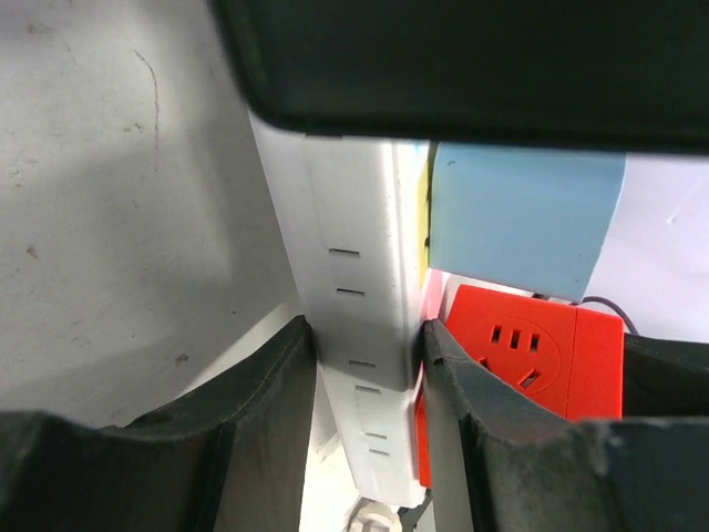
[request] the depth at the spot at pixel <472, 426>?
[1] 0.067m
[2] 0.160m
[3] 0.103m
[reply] [1] 0.067m
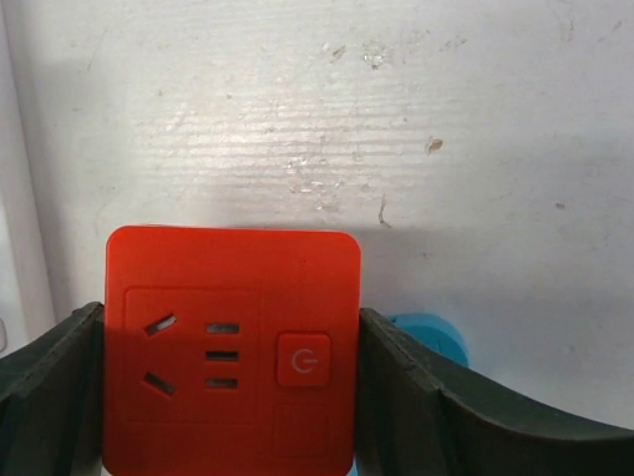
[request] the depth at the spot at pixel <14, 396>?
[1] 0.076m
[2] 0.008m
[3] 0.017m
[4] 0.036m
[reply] [1] 0.076m
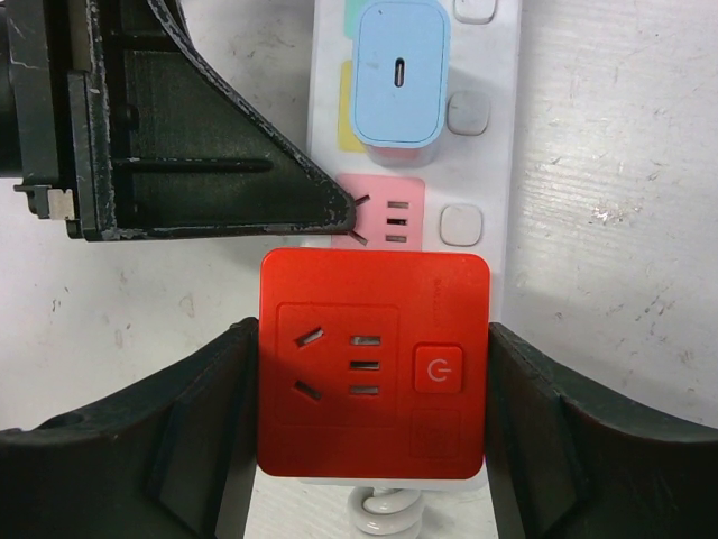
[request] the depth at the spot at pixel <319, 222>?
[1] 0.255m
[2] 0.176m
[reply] [2] 0.176m
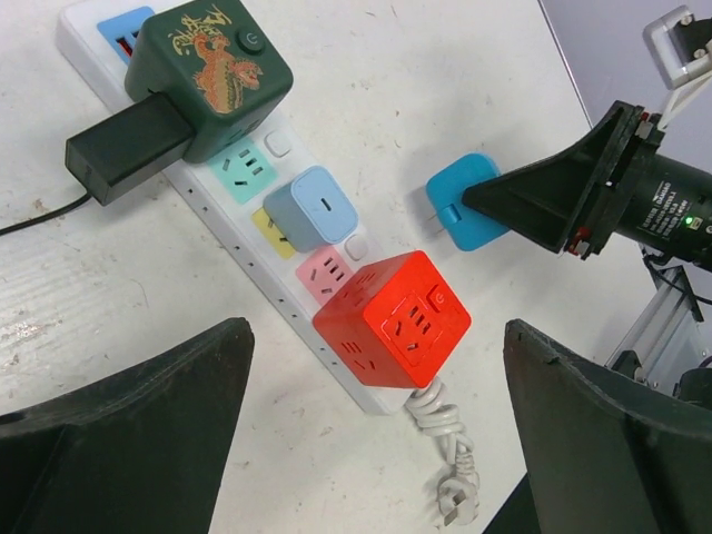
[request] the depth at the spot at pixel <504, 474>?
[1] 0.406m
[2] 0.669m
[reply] [1] 0.406m
